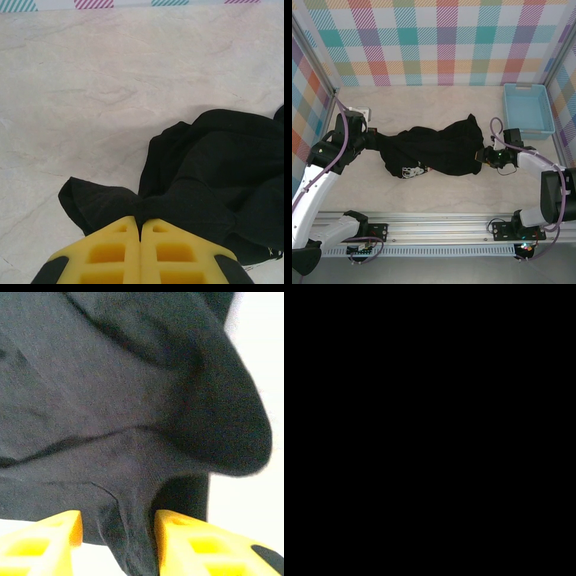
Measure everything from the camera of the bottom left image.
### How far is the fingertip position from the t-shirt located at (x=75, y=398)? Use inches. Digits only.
2.4

